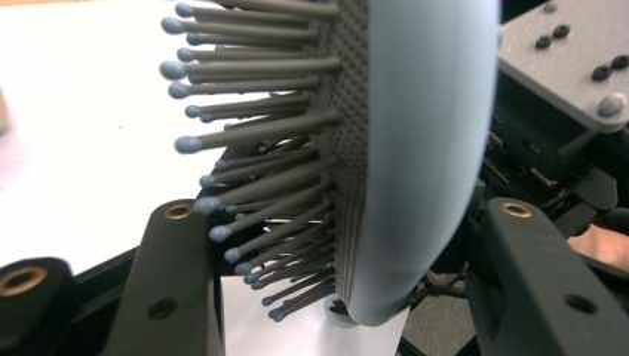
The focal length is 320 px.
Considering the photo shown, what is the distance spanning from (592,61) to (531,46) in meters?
0.020

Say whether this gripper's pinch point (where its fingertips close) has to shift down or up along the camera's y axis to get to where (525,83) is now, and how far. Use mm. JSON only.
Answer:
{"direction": "up", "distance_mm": 31}

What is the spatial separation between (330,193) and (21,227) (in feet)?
0.738

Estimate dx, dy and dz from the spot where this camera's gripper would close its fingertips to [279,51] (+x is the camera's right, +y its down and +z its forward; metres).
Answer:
(-0.012, -0.023, -0.038)

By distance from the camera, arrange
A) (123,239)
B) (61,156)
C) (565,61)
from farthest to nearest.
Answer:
(61,156) > (123,239) > (565,61)

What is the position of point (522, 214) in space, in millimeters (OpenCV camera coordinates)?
(50, 9, 77)

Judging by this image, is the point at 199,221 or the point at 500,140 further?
the point at 500,140

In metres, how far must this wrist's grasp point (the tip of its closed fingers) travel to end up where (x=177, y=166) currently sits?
0.208

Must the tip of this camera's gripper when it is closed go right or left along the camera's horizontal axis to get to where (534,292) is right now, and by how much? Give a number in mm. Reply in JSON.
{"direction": "right", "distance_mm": 34}

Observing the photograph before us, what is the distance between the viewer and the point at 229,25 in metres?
0.066

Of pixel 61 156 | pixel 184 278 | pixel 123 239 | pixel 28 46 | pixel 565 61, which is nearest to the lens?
pixel 184 278

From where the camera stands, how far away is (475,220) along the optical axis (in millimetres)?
85

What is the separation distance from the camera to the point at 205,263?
0.207ft

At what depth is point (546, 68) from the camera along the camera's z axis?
0.380 ft

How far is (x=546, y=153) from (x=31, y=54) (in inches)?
16.30

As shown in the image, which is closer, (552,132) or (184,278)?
(184,278)

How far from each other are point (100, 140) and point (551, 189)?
310 millimetres

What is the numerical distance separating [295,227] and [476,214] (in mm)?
49

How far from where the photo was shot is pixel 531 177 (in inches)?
5.63

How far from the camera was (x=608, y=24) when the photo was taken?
0.381 feet

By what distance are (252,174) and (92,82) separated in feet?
1.042

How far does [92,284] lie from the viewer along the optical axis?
0.069 metres

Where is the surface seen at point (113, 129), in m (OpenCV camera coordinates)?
(-0.175, -0.042, 0.277)

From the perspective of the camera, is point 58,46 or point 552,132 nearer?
point 552,132

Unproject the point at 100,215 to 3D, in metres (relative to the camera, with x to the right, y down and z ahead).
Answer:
(-0.149, 0.026, 0.222)

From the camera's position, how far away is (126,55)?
0.353m

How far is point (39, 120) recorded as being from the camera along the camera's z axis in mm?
256
